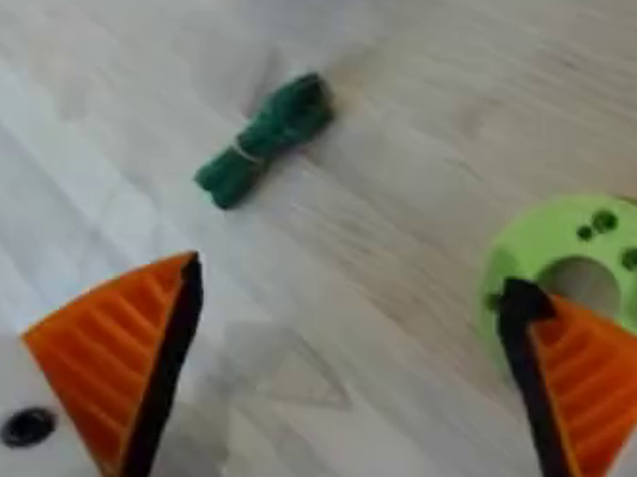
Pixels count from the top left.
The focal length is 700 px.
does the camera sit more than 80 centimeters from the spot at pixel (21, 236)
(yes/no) No
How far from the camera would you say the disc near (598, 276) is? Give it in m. 0.286 meters
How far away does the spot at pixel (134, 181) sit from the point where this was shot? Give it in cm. 50.8 centimeters
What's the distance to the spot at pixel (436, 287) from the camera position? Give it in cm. 33.9 centimeters
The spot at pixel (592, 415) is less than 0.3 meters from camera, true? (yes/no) Yes
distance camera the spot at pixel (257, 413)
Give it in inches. 16.4 inches
